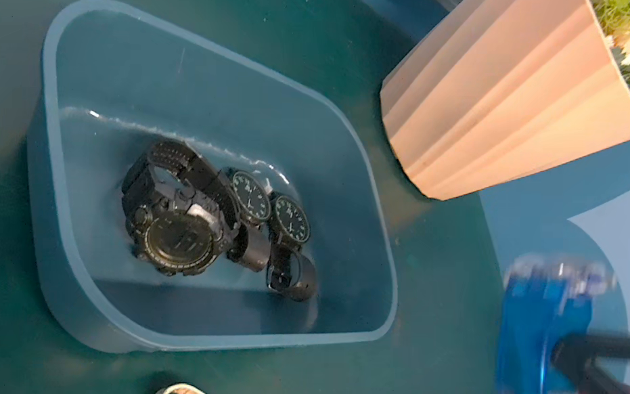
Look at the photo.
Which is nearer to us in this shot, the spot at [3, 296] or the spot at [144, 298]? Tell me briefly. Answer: The spot at [3, 296].
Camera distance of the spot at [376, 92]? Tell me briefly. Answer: It's roughly 57.1 cm from the lens.
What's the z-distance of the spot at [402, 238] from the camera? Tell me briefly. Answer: The depth is 50.8 cm.
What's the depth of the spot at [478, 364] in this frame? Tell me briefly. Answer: About 54.4 cm from the camera.
